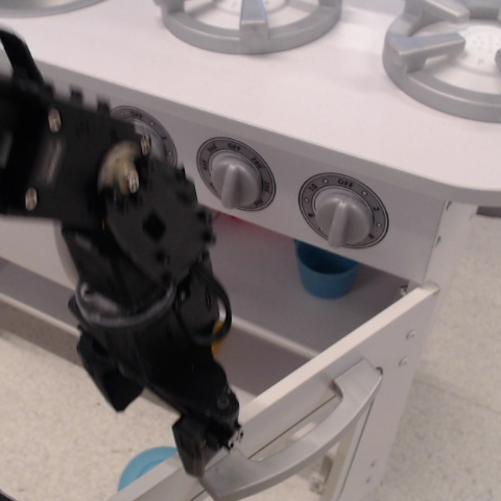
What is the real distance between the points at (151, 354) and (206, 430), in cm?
4.2
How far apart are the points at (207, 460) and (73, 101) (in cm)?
19.8
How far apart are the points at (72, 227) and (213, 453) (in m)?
0.145
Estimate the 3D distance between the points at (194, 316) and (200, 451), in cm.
5.8
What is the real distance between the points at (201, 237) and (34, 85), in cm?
8.5
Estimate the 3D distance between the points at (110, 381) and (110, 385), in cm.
0.3
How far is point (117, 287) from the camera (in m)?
0.227
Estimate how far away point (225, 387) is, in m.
0.263
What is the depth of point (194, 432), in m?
0.266
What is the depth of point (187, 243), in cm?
23.2
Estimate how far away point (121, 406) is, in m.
0.335
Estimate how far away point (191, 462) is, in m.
0.290
